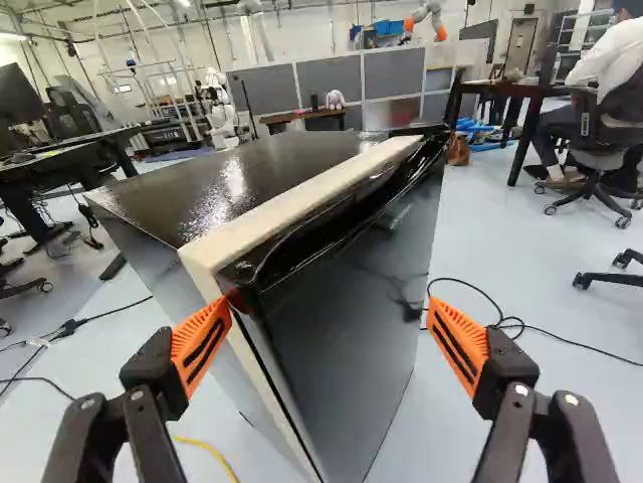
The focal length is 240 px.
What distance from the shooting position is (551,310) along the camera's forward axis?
1.035 m

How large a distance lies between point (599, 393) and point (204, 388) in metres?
1.354

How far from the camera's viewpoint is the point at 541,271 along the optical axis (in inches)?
48.62

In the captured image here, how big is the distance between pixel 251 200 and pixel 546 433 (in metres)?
0.261

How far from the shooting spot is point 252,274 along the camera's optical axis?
0.153 metres

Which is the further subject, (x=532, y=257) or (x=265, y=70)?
(x=265, y=70)

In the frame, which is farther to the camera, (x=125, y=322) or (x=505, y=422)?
(x=125, y=322)

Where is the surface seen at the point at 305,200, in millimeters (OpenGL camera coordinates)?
(-24, 49, -227)

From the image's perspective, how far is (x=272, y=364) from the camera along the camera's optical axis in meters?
0.197

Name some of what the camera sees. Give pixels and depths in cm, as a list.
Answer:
- glossy door [347,323]: 27.4 cm
- pale strip [301,196]: 23.7 cm

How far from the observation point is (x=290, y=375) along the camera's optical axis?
21.0cm

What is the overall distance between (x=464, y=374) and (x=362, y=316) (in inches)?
7.02

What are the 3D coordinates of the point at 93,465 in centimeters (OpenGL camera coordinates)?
(-8.4, -7.5, -8.0)

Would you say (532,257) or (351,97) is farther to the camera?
(351,97)

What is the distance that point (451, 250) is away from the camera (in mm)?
1464

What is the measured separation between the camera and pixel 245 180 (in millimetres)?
301

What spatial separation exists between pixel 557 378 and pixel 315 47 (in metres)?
8.287

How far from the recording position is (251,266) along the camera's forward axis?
0.158 m
